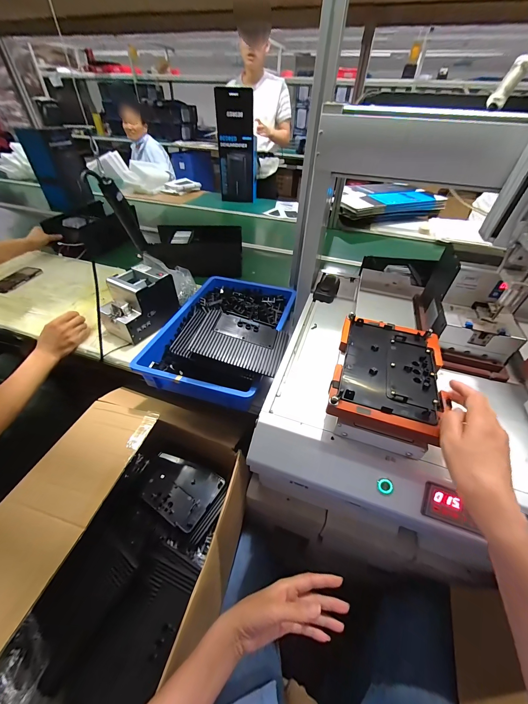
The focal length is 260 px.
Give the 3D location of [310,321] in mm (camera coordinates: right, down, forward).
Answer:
(103, -68, 593)

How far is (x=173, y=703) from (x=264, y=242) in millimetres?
2394

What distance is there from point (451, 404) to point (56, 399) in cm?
108.7

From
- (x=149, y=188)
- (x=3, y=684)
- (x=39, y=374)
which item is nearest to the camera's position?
(x=3, y=684)

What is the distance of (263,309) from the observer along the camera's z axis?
30.77 inches

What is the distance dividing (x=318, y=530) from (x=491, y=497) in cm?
52.6

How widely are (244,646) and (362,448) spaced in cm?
31.3

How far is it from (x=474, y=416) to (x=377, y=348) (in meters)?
0.166

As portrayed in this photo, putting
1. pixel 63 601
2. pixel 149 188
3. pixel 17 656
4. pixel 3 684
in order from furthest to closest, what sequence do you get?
pixel 149 188 → pixel 63 601 → pixel 17 656 → pixel 3 684

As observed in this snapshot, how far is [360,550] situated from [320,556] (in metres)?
0.290

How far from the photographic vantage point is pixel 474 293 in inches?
20.15

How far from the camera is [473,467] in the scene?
269mm

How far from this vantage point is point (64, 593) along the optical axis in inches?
19.46

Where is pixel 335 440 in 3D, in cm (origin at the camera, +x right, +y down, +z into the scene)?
(10.6, 13.0, 39.2)

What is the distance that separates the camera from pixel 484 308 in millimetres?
493

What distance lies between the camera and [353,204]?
1409 mm

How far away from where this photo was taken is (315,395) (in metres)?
0.455

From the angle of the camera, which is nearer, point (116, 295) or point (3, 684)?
point (3, 684)

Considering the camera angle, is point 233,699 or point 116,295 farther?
point 116,295

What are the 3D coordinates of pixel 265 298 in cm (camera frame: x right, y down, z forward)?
(0.5, -16.8, 82.4)

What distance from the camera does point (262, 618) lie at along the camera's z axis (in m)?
0.368

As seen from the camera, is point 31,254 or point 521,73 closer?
point 521,73

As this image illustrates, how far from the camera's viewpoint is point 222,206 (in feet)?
6.115
